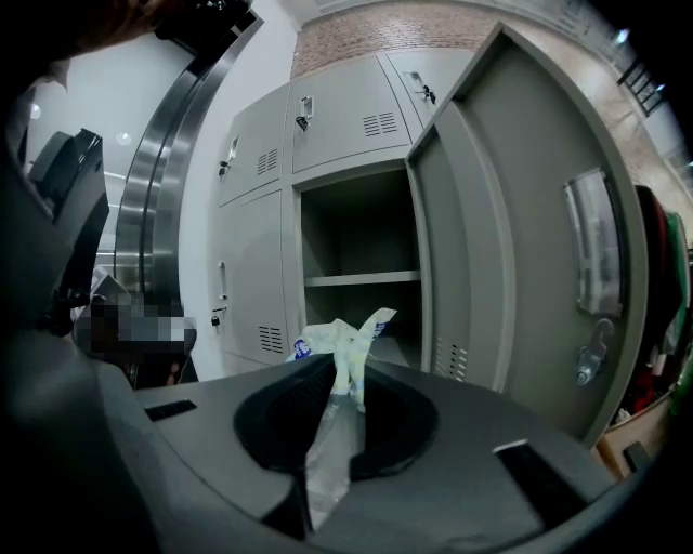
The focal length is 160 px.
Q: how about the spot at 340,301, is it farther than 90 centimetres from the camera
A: Nope
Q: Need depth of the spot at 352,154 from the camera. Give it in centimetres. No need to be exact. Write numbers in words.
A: Twenty-nine centimetres
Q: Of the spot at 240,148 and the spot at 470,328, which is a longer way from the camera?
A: The spot at 240,148
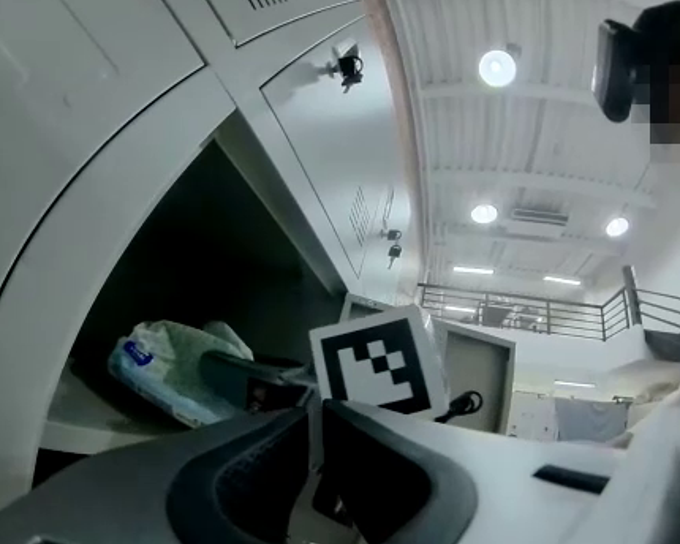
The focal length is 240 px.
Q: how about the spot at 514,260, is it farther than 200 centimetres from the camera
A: Yep
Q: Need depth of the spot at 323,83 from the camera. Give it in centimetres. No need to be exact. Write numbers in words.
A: Twenty-one centimetres
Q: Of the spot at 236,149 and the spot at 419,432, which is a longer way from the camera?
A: The spot at 236,149
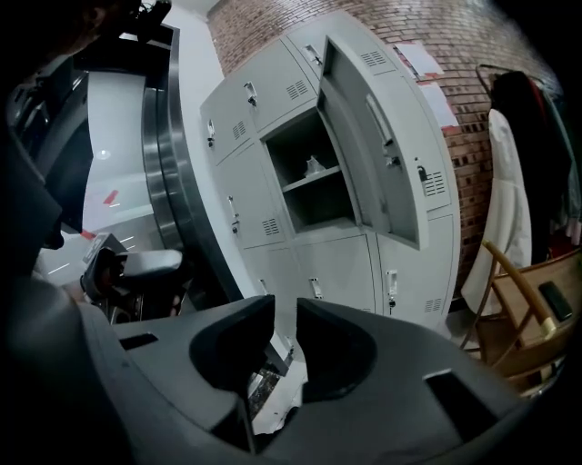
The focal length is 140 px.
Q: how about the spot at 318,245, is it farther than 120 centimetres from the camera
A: Nope
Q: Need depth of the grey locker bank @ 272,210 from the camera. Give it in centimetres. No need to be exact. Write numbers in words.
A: Fifty-four centimetres
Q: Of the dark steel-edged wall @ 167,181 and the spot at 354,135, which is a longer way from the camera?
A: The dark steel-edged wall @ 167,181
